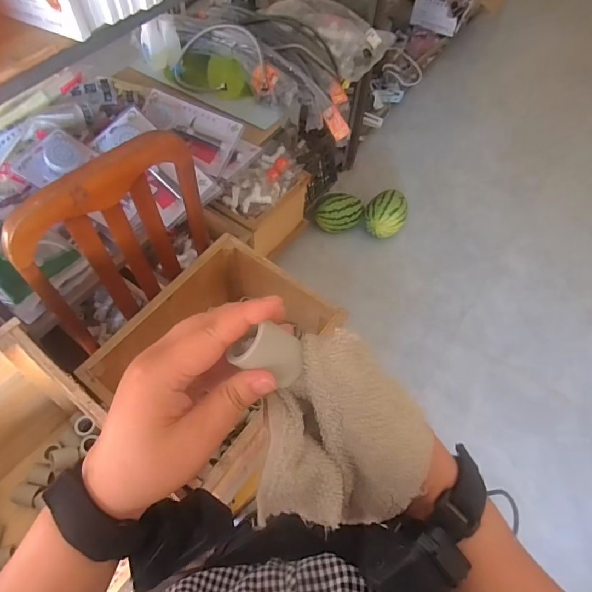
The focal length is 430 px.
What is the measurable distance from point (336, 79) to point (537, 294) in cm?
108.8

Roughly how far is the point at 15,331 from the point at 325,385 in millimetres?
495

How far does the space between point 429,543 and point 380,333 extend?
138.7cm

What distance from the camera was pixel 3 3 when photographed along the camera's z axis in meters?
0.680

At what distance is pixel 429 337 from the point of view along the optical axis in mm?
1626

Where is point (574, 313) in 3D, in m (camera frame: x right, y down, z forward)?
(1.018, 0.066, 1.701)

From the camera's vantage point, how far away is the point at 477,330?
1.670 m

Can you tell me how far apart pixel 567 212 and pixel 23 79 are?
1.998m

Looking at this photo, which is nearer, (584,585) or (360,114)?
(584,585)

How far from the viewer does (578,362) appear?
62.20 inches

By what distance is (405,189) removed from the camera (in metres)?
2.064

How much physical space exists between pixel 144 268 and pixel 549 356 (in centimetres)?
144.0

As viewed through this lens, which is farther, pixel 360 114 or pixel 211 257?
pixel 360 114

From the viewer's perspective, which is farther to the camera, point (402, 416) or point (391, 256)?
point (391, 256)

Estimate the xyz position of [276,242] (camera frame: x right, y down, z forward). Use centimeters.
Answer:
(-7.9, -19.5, 158.0)

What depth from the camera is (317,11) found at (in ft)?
5.302

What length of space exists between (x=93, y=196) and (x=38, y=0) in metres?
0.307

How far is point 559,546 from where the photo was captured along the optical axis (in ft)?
4.217

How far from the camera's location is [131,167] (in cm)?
65.3

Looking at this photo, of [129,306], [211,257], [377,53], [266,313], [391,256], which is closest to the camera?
[266,313]

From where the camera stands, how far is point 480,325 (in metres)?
1.681

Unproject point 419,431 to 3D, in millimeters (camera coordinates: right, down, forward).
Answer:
(68, 76, 249)

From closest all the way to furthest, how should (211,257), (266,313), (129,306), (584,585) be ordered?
(266,313), (129,306), (211,257), (584,585)
